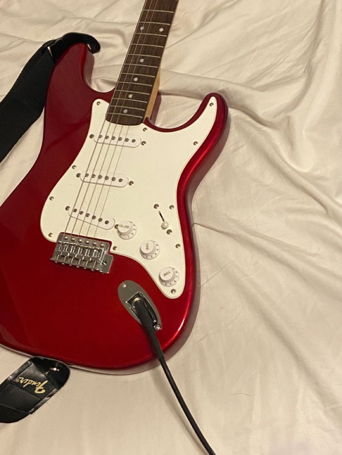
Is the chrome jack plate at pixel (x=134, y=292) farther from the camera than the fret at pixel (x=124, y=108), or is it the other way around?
the fret
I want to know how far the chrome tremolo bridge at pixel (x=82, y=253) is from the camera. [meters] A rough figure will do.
roughly 1.00 m
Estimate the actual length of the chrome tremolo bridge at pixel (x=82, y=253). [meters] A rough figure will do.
roughly 0.08 m
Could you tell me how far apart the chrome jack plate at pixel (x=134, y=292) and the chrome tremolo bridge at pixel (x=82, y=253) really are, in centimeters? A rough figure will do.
roughly 10 cm
